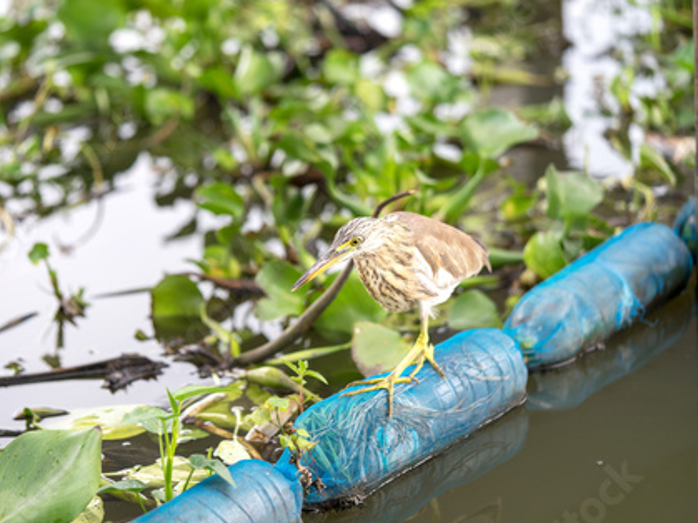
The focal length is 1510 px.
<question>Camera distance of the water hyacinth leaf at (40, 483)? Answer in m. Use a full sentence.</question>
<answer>The distance from the camera to the water hyacinth leaf at (40, 483) is 1.407 m.</answer>
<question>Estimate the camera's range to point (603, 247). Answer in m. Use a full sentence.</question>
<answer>From the lens, point (603, 247) is about 1.910 m away.</answer>
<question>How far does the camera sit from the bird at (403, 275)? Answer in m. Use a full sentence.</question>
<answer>The bird at (403, 275) sits 1.540 m from the camera.</answer>
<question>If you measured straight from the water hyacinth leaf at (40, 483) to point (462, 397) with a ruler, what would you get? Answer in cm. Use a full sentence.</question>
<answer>The Euclidean distance from the water hyacinth leaf at (40, 483) to point (462, 397) measures 47.4 cm.</answer>
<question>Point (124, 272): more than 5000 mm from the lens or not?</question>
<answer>No.</answer>
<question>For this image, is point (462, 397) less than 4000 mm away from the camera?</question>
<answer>Yes.</answer>
